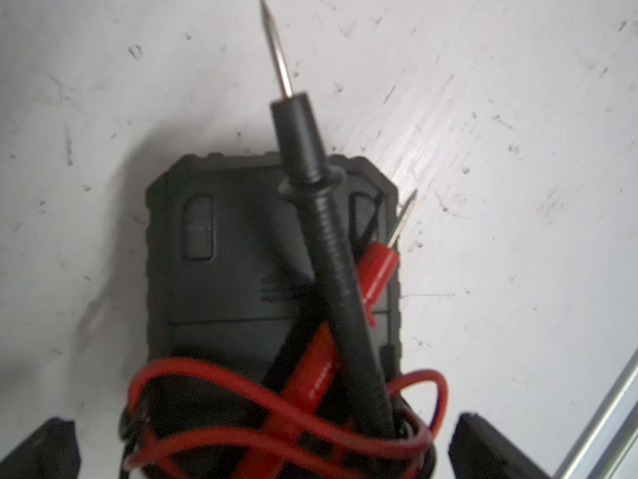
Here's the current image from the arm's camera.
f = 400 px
The end-effector-frame vertical offset from the gripper line to the black meter at pixel [215, 261] comes out to 3.7 centimetres up.
Moving straight along its axis, the tool tip reaches the level of the black meter at pixel [215, 261] after 1.4 centimetres.
To bring the tool in line with the black meter at pixel [215, 261], nudge it left.
Measured against the claw, the leads at pixel [172, 370] lie left.
The TCP, moving up or down in the tool frame to center on the leads at pixel [172, 370], needs to go 2.1 centimetres up.
